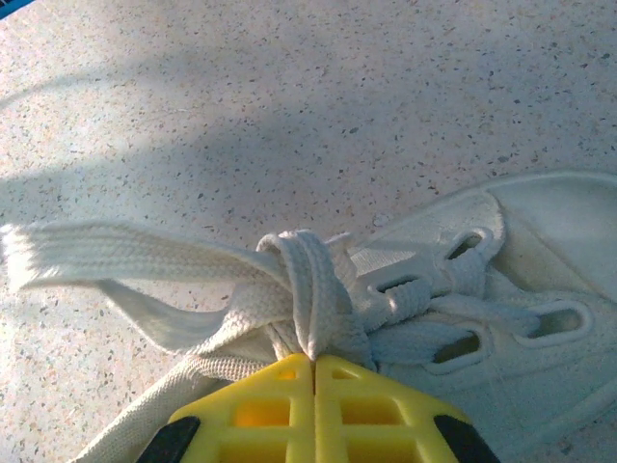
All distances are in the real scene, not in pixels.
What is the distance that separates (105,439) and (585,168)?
23.1 cm

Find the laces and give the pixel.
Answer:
(299,280)

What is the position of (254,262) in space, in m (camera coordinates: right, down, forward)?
(-0.013, 0.006, 0.087)

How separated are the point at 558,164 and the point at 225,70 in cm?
23.4

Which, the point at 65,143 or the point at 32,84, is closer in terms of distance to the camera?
the point at 65,143

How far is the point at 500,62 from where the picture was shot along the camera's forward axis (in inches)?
8.77

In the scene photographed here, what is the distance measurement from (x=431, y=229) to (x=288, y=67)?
0.18 metres

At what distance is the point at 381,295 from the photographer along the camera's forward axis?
0.11m

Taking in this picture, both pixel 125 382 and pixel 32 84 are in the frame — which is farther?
pixel 32 84

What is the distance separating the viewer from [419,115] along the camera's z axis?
0.732 ft

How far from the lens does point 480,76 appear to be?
223 mm

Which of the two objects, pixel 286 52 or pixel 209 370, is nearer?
pixel 209 370

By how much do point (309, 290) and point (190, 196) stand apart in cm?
18.3

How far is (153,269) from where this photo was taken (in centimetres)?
8.8

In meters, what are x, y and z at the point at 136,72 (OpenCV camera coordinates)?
(-0.148, -0.139, 0.320)

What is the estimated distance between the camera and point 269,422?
7.3 centimetres

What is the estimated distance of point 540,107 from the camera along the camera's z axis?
0.668 feet

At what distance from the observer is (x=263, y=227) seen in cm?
22.1
